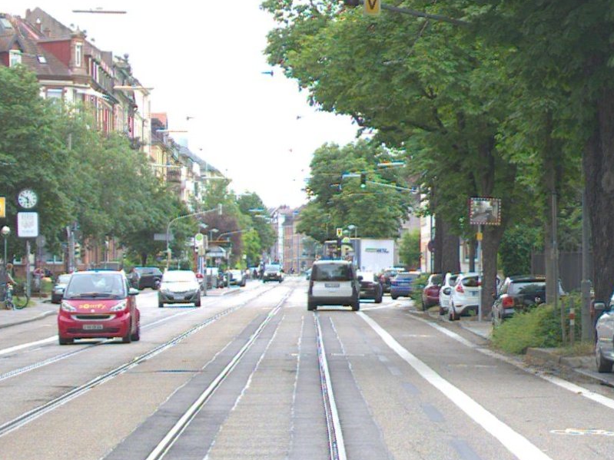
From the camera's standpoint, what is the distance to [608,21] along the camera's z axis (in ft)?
137

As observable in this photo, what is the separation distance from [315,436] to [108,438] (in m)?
1.78

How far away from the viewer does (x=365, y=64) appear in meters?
73.3

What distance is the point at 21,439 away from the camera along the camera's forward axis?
2258 cm

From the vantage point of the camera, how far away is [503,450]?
20873 millimetres

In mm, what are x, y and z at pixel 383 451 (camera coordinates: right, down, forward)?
(613, 1749, 20942)

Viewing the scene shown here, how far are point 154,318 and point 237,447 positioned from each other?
108 ft

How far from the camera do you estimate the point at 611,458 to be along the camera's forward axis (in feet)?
67.3

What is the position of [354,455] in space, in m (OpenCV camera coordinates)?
(0.37, 1.77, 20.69)

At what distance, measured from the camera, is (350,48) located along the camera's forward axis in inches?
3027

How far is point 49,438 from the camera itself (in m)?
22.7

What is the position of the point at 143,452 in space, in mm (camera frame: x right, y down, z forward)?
(-1286, 1740, 20782)

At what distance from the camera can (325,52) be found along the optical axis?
77.7 meters

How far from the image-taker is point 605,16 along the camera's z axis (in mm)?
41889
